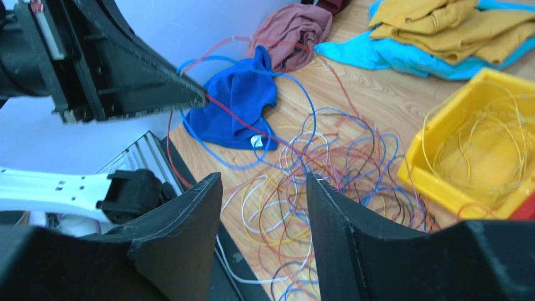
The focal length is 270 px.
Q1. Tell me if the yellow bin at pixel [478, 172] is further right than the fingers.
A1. Yes.

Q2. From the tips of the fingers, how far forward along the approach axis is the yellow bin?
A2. 12.3 centimetres.

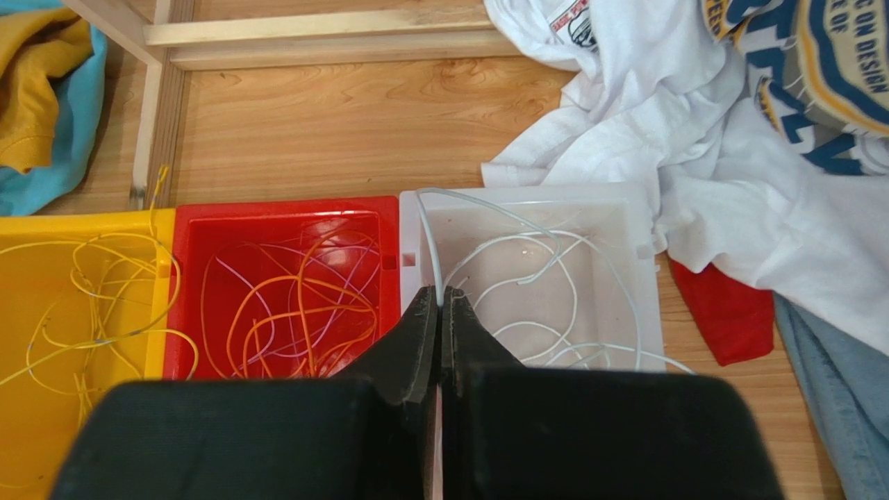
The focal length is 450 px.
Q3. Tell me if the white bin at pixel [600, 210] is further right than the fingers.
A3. Yes.

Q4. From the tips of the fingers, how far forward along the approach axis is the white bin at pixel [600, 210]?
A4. 7.8 centimetres.

